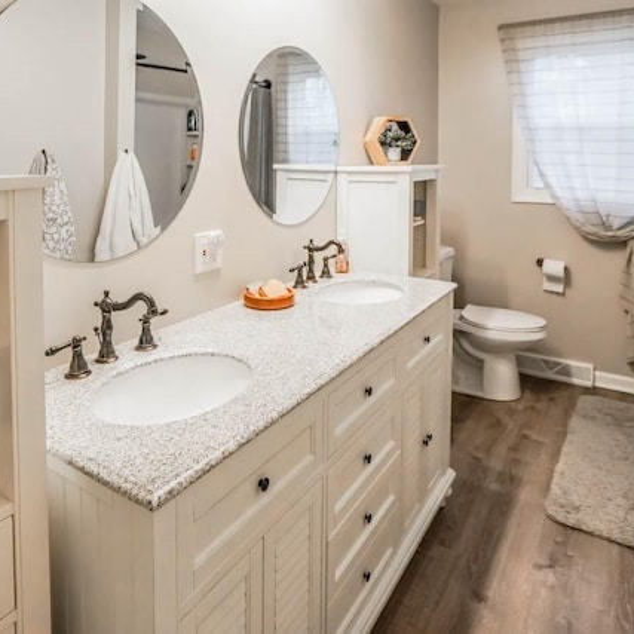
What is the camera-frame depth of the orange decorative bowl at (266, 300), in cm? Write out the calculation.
Edge pixels: (242, 297), (294, 300)
Physical span across the line of sight: about 17.0 cm
Span in pixels = sqrt((294 - 242)^2 + (300 - 297)^2) = 52 px
Focal length: about 590 px
Depth = focal length * physical span / span in pixels = 590 * 17.0 / 52 = 192.9 cm
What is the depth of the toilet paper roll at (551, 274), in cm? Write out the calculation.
Edge pixels: (553, 259), (553, 293)
Physical span across the line of sight: about 20.1 cm
Span in pixels = 293 - 259 = 34 px
Depth = focal length * physical span / span in pixels = 590 * 20.1 / 34 = 348.8 cm
